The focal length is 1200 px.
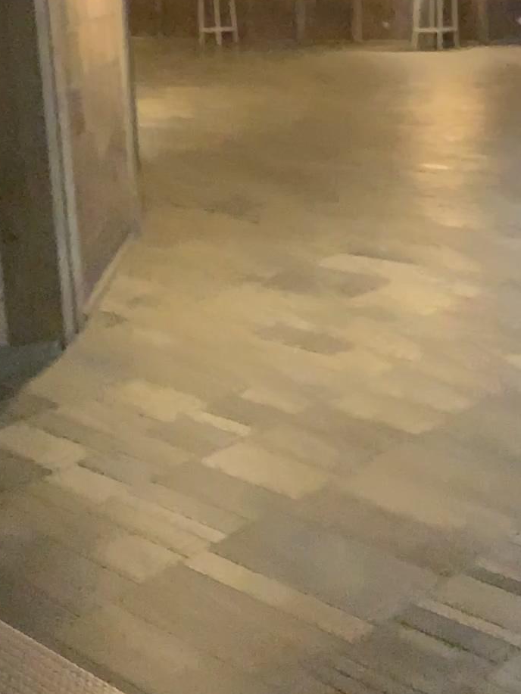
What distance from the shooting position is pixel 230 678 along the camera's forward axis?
110 inches

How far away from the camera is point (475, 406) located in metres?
4.33

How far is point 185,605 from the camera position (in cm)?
313

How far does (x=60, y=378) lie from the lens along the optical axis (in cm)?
474

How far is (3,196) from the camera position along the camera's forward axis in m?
4.93

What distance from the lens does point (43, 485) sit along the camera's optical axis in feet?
12.6

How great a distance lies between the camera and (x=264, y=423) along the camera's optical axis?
13.9ft

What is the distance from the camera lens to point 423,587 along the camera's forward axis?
10.4ft

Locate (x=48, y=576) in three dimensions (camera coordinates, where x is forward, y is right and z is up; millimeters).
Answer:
(3275, -571, -616)

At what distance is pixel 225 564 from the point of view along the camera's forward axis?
10.9 feet
